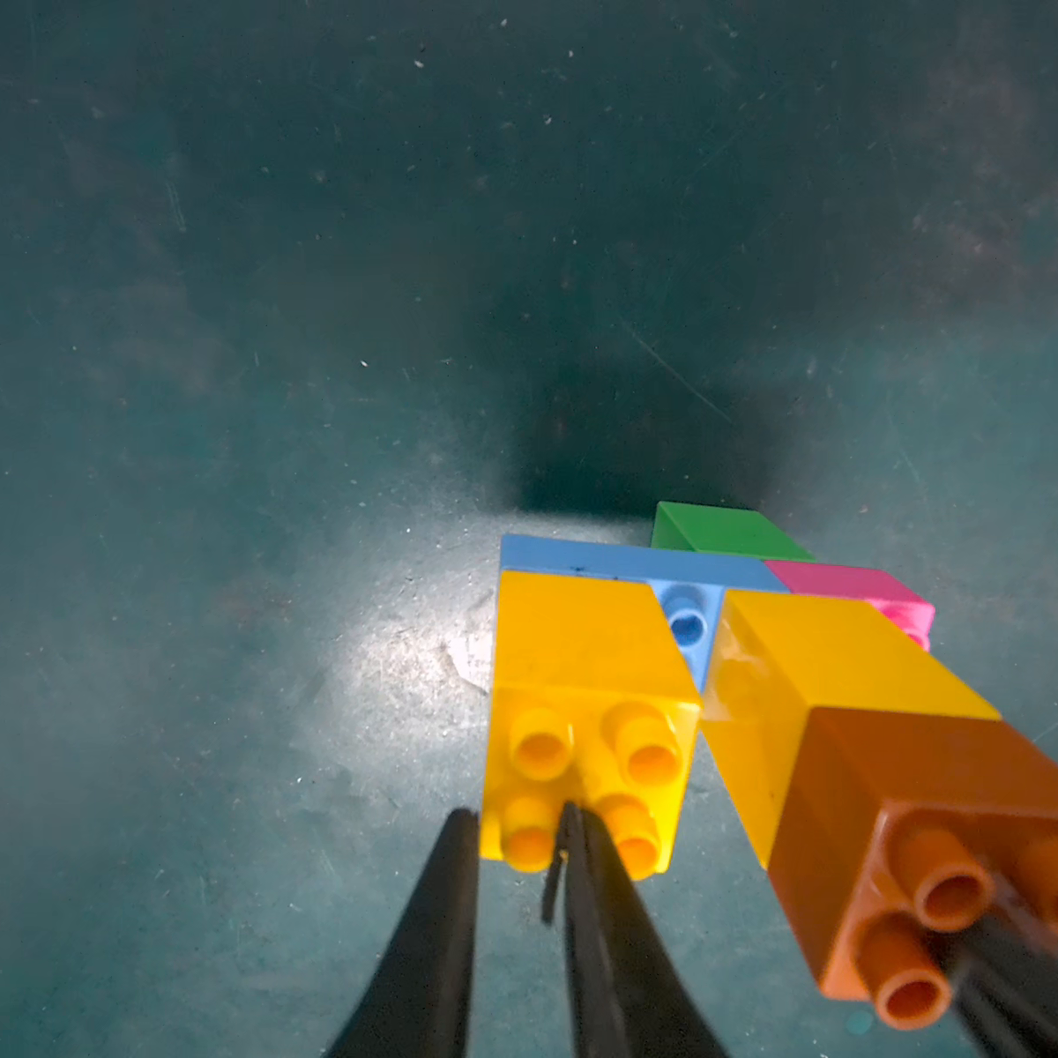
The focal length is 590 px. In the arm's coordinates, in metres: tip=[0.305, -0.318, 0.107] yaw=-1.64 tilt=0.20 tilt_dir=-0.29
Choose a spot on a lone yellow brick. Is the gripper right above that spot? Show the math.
Lone yellow brick: at (579, 659)
Spot straight below the gripper: (524, 852)
Offset right in the image: about 0.009 m
Offset up in the image: about 0.026 m
Image right, in the arm's axes = (cos(yaw), sin(yaw)) = (cos(-1.64), sin(-1.64)) = (-0.069, -0.998)
Image up, in the arm's axes = (-sin(yaw), cos(yaw)) = (0.998, -0.069)
Move = offset right * image right + offset up * image up = 0.009 * (-0.069, -0.998) + 0.026 * (0.998, -0.069) = (0.025, -0.011) m
Goal = tip + move = (0.305, -0.318) + (0.025, -0.011) = (0.330, -0.329) m
Distance to move = sqrt(0.025^2 + (-0.011)^2) = 0.027 m
Lined up (within 0.02 m)? 0.027 >= 0.02, so no
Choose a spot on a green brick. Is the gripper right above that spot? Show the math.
Green brick: at (726, 532)
Spot straight below the gripper: (524, 852)
Offset right in the image: about 0.056 m
Offset up in the image: about 0.028 m
Image right, in the arm's axes = (cos(yaw), sin(yaw)) = (cos(-1.64), sin(-1.64)) = (-0.069, -0.998)
Image up, in the arm's axes = (-sin(yaw), cos(yaw)) = (0.998, -0.069)
Move = offset right * image right + offset up * image up = 0.056 * (-0.069, -0.998) + 0.028 * (0.998, -0.069) = (0.024, -0.058) m
Goal = tip + move = (0.305, -0.318) + (0.024, -0.058) = (0.329, -0.376) m
Distance to move = sqrt(0.024^2 + (-0.058)^2) = 0.063 m
Lined up (within 0.02 m)? 0.063 >= 0.02, so no
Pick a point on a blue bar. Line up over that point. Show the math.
Blue bar: at (600, 555)
Spot straight below the gripper: (524, 852)
Offset right in the image: about 0.019 m
Offset up in the image: about 0.029 m
Image right, in the arm's axes = (cos(yaw), sin(yaw)) = (cos(-1.64), sin(-1.64)) = (-0.069, -0.998)
Image up, in the arm's axes = (-sin(yaw), cos(yaw)) = (0.998, -0.069)
Move = offset right * image right + offset up * image up = 0.019 * (-0.069, -0.998) + 0.029 * (0.998, -0.069) = (0.028, -0.021) m
Goal = tip + move = (0.305, -0.318) + (0.028, -0.021) = (0.333, -0.339) m
Distance to move = sqrt(0.028^2 + (-0.021)^2) = 0.035 m
Lined up before moving (within 0.02 m)? 0.035 >= 0.02, so no
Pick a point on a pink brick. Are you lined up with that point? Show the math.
Pink brick: at (848, 585)
Spot straight below the gripper: (524, 852)
Offset right in the image: about 0.073 m
Offset up in the image: about 0.025 m
Image right, in the arm's axes = (cos(yaw), sin(yaw)) = (cos(-1.64), sin(-1.64)) = (-0.069, -0.998)
Image up, in the arm's axes = (-sin(yaw), cos(yaw)) = (0.998, -0.069)
Move = offset right * image right + offset up * image up = 0.073 * (-0.069, -0.998) + 0.025 * (0.998, -0.069) = (0.020, -0.075) m
Goal = tip + move = (0.305, -0.318) + (0.020, -0.075) = (0.325, -0.393) m
Distance to move = sqrt(0.020^2 + (-0.075)^2) = 0.078 m
Lined up (within 0.02 m)? 0.078 >= 0.02, so no
